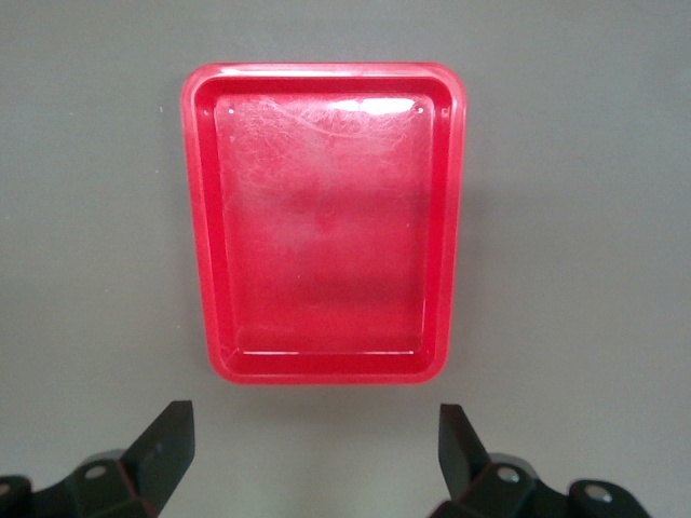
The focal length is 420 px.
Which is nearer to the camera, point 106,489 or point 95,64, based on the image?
point 106,489

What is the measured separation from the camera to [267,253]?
455mm

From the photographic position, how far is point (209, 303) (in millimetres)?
441

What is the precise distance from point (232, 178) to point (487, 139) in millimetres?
263

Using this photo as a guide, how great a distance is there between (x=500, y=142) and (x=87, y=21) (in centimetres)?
41.5

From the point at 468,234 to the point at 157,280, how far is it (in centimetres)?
34.7

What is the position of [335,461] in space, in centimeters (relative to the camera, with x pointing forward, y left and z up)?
(53.8, 1.7, -25.9)

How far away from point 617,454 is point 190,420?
0.592 meters

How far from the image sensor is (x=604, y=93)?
40.8cm

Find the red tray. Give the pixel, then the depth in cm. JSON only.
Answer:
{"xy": [204, 215], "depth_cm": 41.3}

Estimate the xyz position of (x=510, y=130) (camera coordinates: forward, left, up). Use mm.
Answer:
(419, -163, 132)

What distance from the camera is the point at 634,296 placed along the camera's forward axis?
47.1 centimetres

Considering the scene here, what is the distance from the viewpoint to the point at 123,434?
0.525m

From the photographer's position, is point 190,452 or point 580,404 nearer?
point 190,452

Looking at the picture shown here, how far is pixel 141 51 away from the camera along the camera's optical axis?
39.8 centimetres

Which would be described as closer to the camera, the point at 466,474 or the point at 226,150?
the point at 466,474

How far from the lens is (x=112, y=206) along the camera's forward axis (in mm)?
441

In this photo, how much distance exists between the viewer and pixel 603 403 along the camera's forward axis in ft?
1.681
